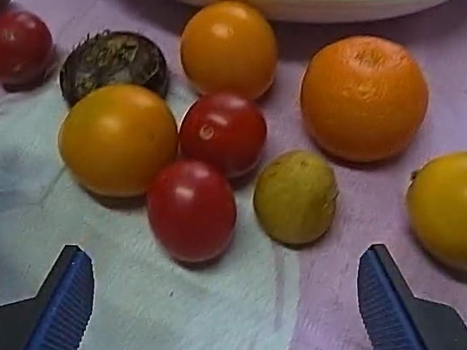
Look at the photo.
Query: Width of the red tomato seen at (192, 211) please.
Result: 0.026 meters
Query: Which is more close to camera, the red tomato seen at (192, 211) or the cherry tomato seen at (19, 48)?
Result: the red tomato
